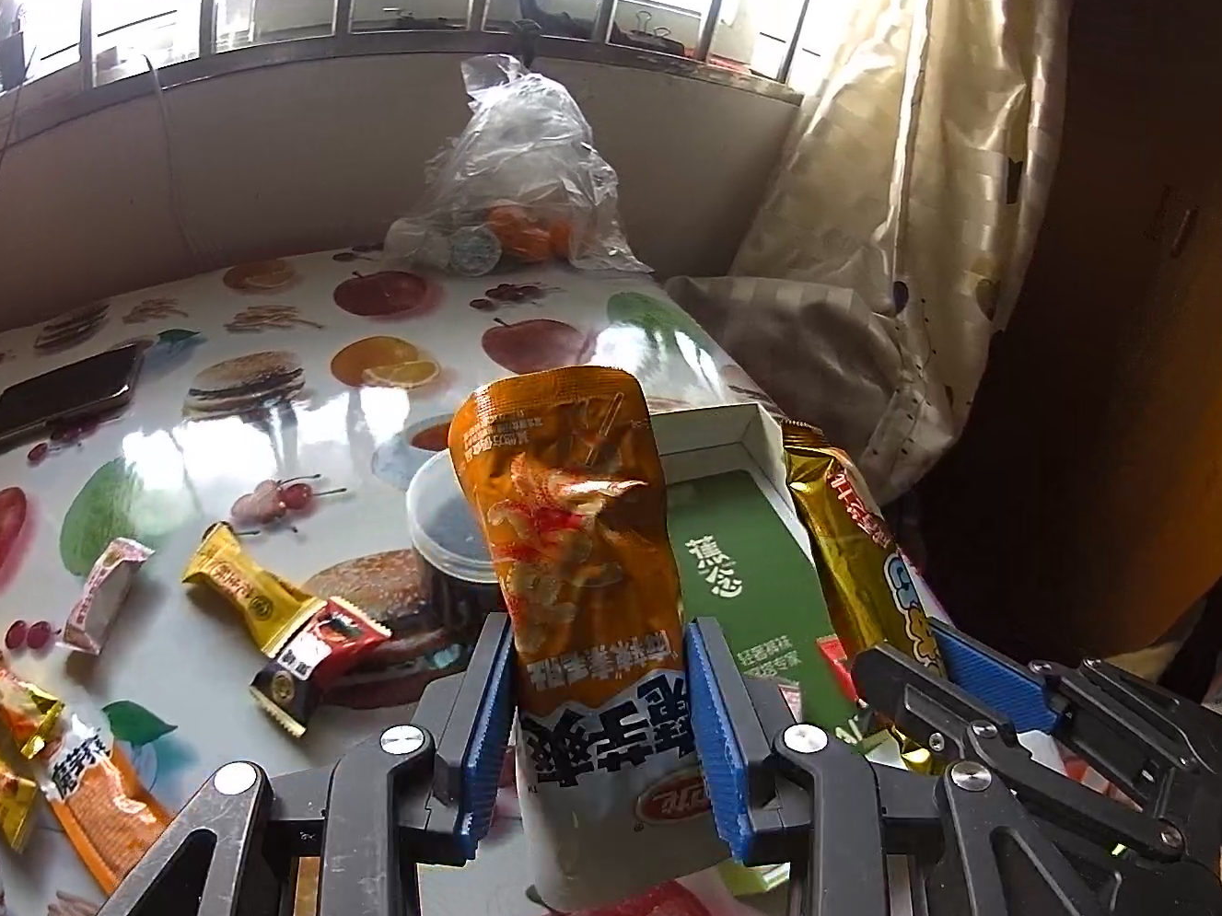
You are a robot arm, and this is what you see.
Measured from the camera, the closer of the small yellow packet located at x=270, y=603 and the orange snack pouch located at x=556, y=462 is the orange snack pouch.
